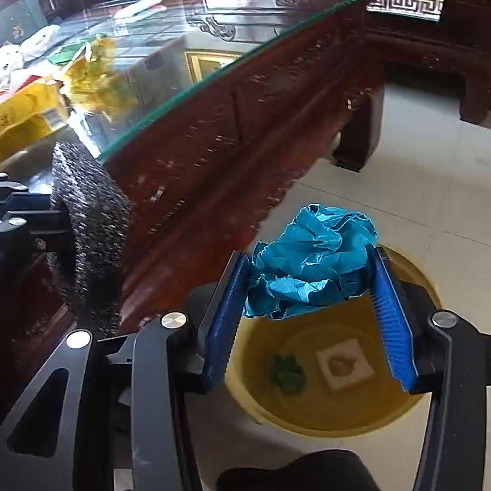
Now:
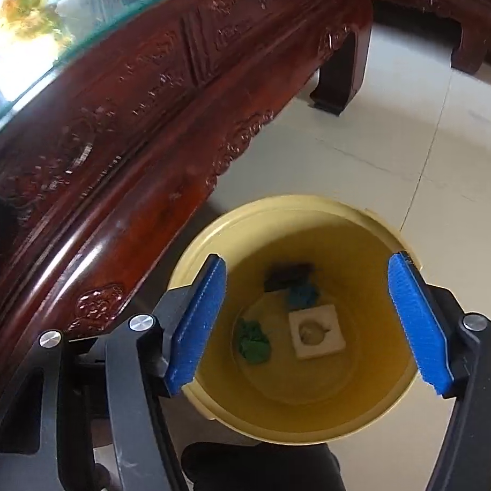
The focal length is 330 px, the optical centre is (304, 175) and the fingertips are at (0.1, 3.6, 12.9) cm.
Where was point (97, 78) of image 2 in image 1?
[170, 137]
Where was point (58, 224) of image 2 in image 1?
[130, 255]
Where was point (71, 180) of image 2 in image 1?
[144, 217]
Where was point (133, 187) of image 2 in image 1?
[193, 227]
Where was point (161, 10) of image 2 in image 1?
[216, 85]
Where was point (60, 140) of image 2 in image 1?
[138, 184]
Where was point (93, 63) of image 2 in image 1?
[166, 125]
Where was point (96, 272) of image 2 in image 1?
[159, 297]
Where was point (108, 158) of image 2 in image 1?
[174, 202]
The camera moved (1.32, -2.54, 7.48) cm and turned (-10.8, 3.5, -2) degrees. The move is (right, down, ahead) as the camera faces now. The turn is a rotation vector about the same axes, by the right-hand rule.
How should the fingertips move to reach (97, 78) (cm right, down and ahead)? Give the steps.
Same point in image 1: (170, 137)
Lens distortion: too large to triangulate
Estimated depth ≈ 21.6 cm
Right of the camera ≈ -16.4 cm
Down from the camera ≈ -7.7 cm
From the fingertips = (right, down, depth) − fingertips = (-16.4, -7.7, 21.6) − (0.1, 3.6, 12.9) = (-16.5, -11.3, 8.7) cm
If I closed now, would that point be between the fingertips? no
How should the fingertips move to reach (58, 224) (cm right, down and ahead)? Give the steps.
Same point in image 1: (130, 255)
Lens distortion: too large to triangulate
Estimated depth ≈ 22.9 cm
Right of the camera ≈ -21.7 cm
Down from the camera ≈ 4.3 cm
From the fingertips = (right, down, depth) − fingertips = (-21.7, 4.3, 22.9) − (0.1, 3.6, 12.9) = (-21.8, 0.7, 10.0) cm
If I closed now, would that point be between the fingertips? no
